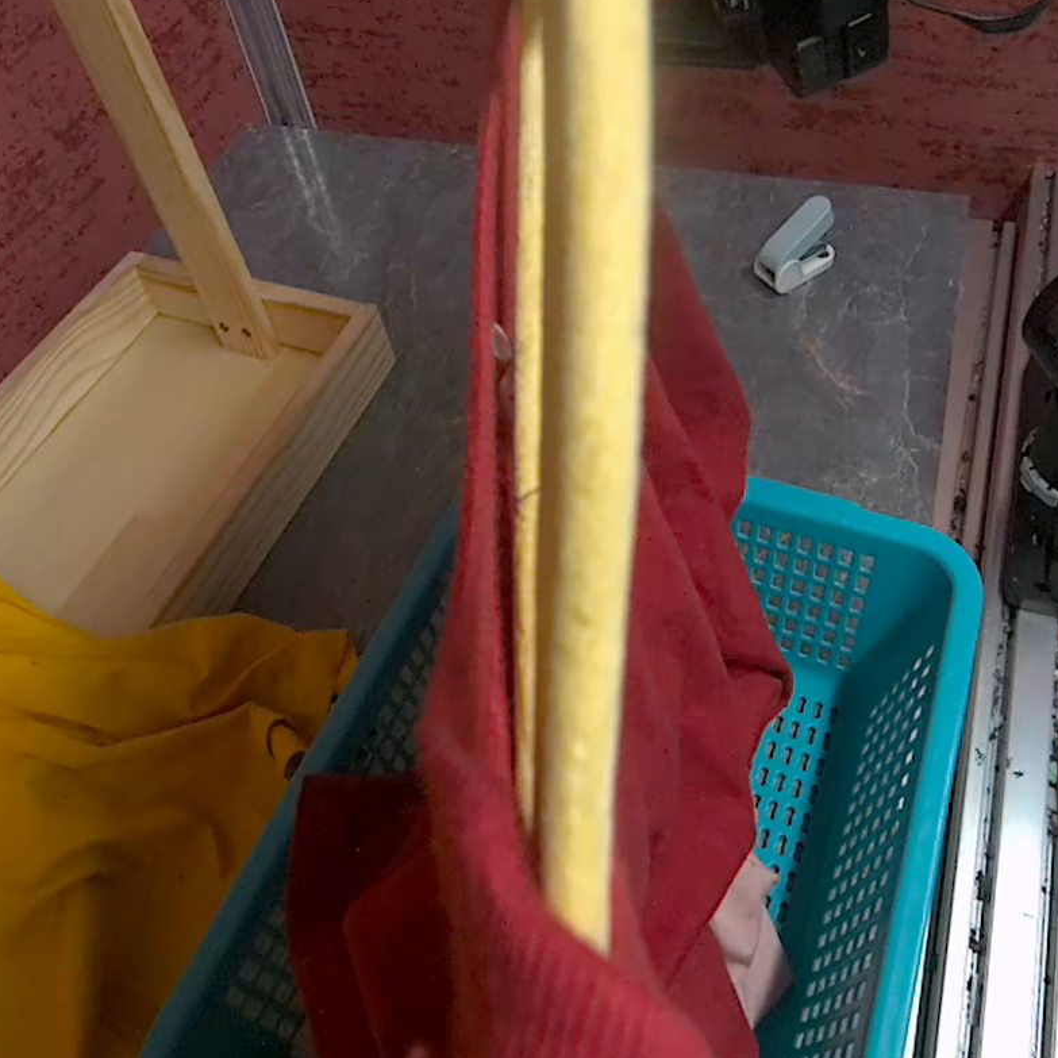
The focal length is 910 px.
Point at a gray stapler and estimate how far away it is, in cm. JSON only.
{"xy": [793, 245], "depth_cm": 69.6}
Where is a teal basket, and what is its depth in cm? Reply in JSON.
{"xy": [864, 716], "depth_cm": 48.9}
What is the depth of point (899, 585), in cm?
45.7
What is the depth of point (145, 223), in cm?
83.2
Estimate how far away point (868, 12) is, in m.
0.273
